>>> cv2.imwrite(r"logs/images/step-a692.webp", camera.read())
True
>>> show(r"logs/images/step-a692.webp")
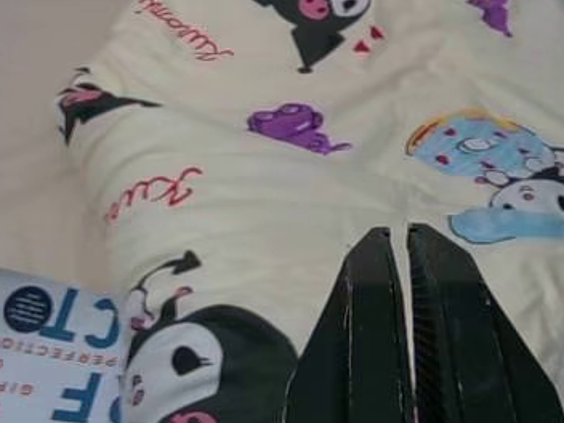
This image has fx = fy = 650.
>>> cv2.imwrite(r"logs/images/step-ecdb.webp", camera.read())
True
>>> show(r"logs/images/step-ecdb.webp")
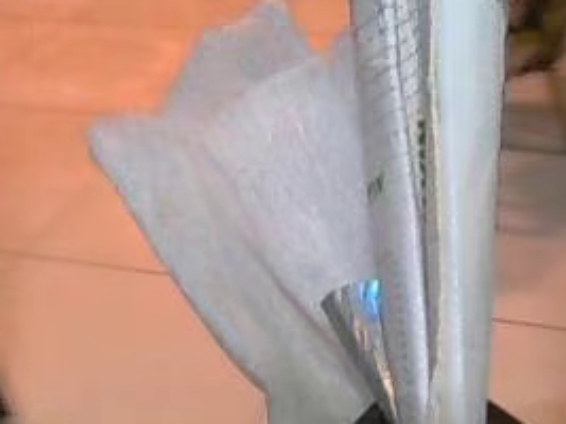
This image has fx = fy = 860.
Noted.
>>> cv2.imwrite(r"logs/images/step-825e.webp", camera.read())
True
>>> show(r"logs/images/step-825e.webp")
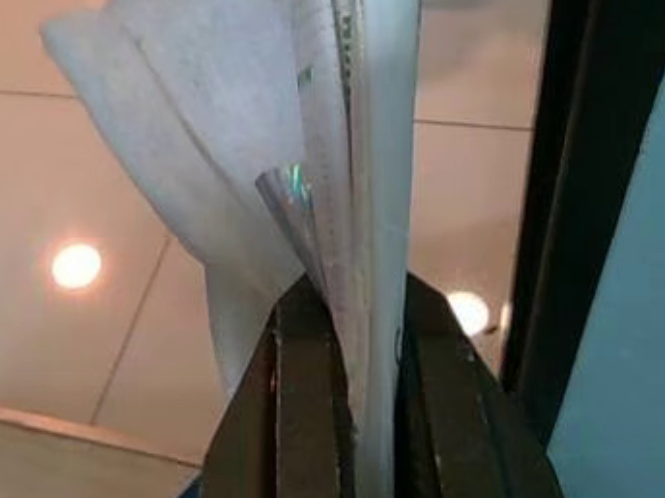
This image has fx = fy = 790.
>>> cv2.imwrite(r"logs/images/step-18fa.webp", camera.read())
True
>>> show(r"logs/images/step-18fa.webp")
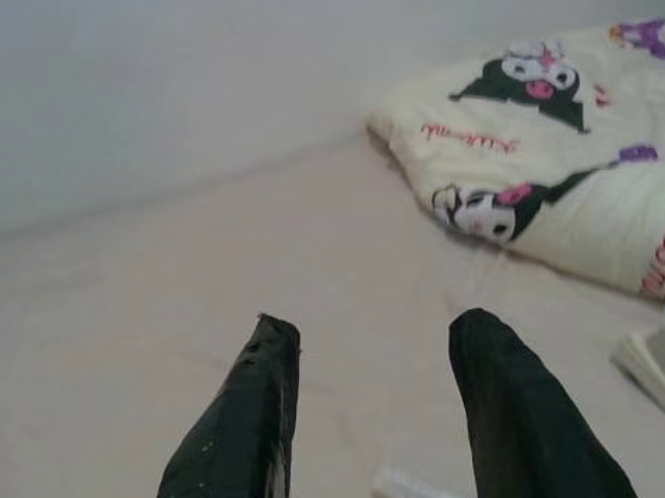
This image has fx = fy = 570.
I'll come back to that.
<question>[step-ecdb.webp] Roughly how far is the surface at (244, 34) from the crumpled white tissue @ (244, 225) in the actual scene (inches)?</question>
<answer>2.3 inches</answer>
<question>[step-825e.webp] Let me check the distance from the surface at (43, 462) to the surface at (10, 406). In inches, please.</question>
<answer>3.4 inches</answer>
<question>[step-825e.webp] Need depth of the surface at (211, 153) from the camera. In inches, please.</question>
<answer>4.7 inches</answer>
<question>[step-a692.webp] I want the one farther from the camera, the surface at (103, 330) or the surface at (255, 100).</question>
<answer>the surface at (255, 100)</answer>
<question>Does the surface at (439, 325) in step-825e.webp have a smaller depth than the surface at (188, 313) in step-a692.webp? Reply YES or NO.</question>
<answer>YES</answer>
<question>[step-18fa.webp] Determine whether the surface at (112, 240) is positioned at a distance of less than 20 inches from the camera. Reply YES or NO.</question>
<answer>NO</answer>
